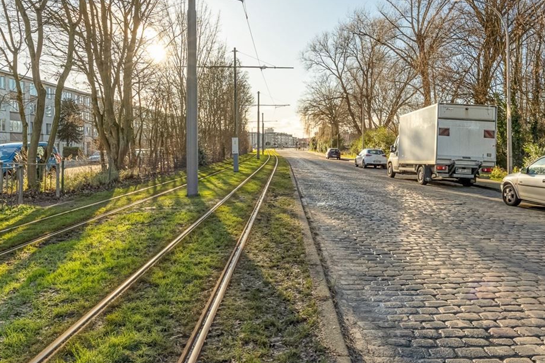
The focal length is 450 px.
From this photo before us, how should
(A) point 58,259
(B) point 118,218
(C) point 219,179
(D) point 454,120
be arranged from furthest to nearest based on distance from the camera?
(C) point 219,179, (D) point 454,120, (B) point 118,218, (A) point 58,259

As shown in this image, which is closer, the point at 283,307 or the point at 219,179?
the point at 283,307

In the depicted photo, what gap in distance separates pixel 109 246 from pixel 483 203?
1067cm

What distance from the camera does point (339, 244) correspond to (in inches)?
310

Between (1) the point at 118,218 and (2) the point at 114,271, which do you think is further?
(1) the point at 118,218

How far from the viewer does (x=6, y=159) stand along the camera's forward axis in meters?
23.4

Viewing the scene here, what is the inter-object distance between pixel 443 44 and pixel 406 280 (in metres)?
25.5

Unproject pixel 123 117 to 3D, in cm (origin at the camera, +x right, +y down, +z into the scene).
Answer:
(-678, -298, 2054)

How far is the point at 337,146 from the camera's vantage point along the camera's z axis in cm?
6832

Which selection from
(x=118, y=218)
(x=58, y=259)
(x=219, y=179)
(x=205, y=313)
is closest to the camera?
(x=205, y=313)

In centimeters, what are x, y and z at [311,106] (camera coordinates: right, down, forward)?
(558, -1061, 6211)

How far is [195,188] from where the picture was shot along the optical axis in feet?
45.0

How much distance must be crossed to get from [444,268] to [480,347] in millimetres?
2566

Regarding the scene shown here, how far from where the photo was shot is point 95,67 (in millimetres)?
19572

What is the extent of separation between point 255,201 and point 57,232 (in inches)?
220

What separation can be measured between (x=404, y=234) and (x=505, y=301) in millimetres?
3736

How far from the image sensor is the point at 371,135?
49.7m

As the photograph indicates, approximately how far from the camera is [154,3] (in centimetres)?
1983

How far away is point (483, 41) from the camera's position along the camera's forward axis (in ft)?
82.4

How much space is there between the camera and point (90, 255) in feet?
22.2

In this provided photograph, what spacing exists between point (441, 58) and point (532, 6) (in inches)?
240

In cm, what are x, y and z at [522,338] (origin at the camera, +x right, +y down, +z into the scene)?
(220, 137, 402)

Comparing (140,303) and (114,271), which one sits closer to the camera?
(140,303)
